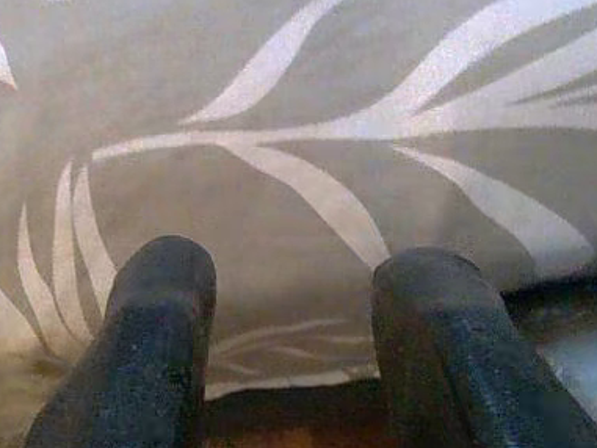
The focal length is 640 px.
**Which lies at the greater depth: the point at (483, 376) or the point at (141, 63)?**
point at (141, 63)

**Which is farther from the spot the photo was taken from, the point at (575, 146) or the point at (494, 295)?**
point at (575, 146)

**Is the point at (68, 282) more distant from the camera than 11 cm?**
Yes

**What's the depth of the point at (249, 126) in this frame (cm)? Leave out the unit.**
17.7

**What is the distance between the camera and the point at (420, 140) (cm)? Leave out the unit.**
17.4

